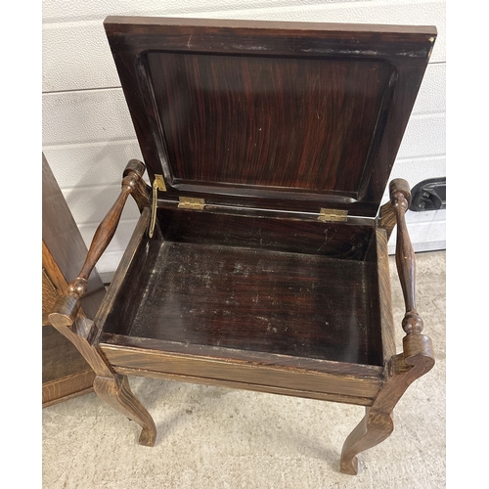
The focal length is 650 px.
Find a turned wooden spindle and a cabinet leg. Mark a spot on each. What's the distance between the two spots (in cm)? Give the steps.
Turned wooden spindle: at (99, 245), depth: about 110.1 cm
Cabinet leg: at (126, 404), depth: about 117.2 cm
Offset across the image: about 28.6 cm
Depth offset = 117.2 - 110.1 = 7.1 cm
Total distance = sqrt(offset across the image^2 + depth offset^2) = sqrt(28.6^2 + 7.1^2) = 29.5 cm
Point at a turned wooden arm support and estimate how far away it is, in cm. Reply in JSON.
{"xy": [409, 278], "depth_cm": 105.8}
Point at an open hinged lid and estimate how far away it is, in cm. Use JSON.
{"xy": [269, 108], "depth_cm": 105.9}
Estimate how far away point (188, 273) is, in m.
1.27
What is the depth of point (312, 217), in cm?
119.9
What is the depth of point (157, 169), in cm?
116.7
